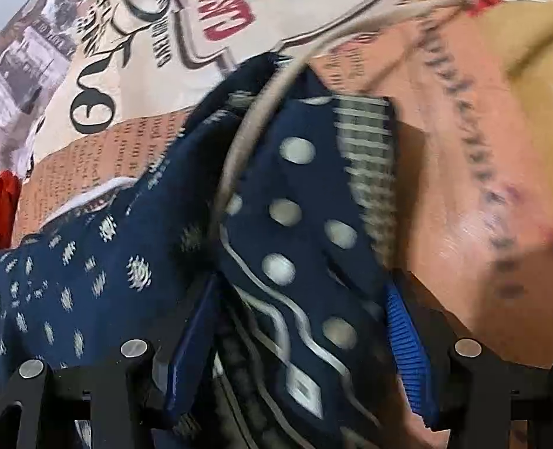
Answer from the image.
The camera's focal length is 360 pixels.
Query: Could you check if the spot at (499, 205) is closer to the camera than 2.2 in? Yes or no?
Result: No.
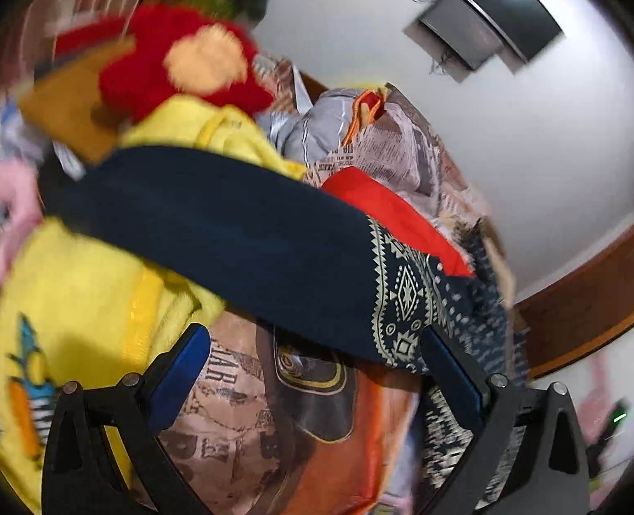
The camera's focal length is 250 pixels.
Query: Could you check if the spot at (472, 86) is closer to the camera than 69 in? Yes or no?
Result: Yes.
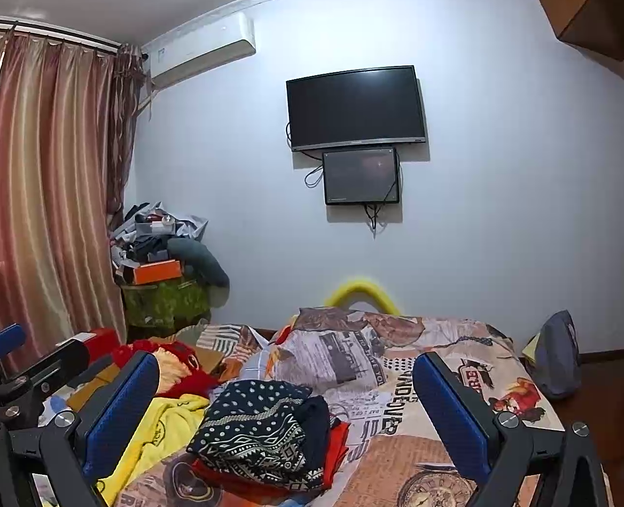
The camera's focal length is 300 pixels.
Query: Could you check if the spot at (240, 140) is closer to the camera than 90 in? Yes or no?
Result: Yes.
